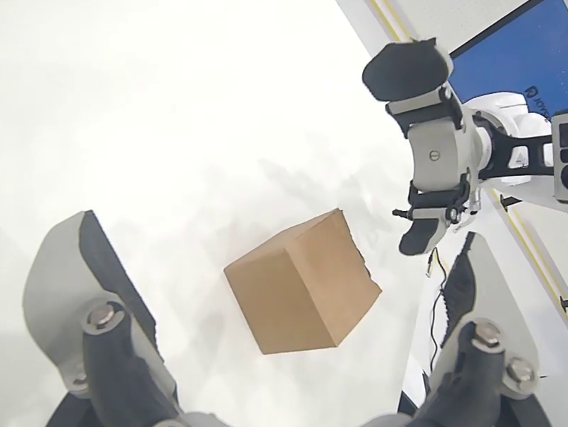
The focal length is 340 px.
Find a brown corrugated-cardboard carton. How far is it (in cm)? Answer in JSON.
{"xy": [303, 289], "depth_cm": 23.3}
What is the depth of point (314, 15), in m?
0.554
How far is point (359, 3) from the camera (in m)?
2.576
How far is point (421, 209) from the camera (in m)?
0.278
